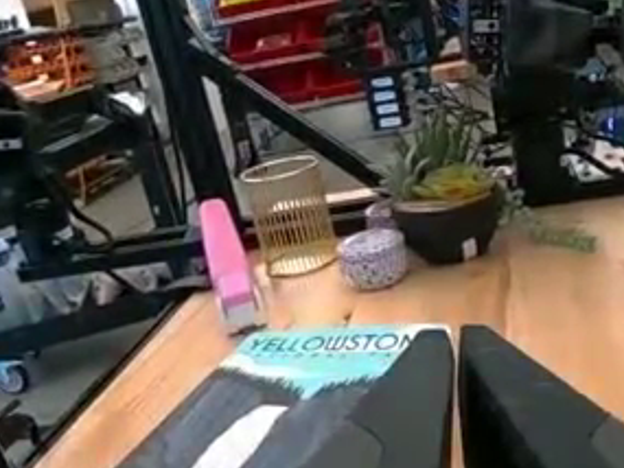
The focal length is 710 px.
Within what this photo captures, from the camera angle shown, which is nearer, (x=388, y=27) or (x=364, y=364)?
(x=364, y=364)

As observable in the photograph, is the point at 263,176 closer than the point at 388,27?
Yes

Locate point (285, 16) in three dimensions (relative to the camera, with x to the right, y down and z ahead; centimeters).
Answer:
(-12.5, -113.9, 379.1)

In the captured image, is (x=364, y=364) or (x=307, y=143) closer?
(x=364, y=364)

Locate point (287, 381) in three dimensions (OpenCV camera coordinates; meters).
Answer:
(-0.013, 0.088, 0.432)

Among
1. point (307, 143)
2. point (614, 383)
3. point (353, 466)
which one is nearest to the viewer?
point (353, 466)

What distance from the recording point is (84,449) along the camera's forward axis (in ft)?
1.609

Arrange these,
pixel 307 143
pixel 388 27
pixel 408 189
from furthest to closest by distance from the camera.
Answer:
pixel 388 27 → pixel 307 143 → pixel 408 189

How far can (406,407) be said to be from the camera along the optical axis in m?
0.077

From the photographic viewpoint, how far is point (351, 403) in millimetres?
391

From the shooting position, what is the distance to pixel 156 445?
0.409 m

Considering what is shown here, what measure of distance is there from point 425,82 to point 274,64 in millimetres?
1816

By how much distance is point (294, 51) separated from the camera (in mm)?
3833

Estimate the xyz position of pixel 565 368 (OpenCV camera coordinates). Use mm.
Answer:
(160, 84, 433)

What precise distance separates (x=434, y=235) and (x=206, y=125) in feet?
0.947

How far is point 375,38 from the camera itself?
217.0 centimetres

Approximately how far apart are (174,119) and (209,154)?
1.98 inches

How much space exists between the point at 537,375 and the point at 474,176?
22.00 inches

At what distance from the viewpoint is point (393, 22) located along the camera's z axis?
7.183 ft

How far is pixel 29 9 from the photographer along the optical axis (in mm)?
4555

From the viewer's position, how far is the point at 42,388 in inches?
96.65

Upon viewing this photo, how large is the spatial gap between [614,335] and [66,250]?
0.672m

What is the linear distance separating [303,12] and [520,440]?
388.3 cm
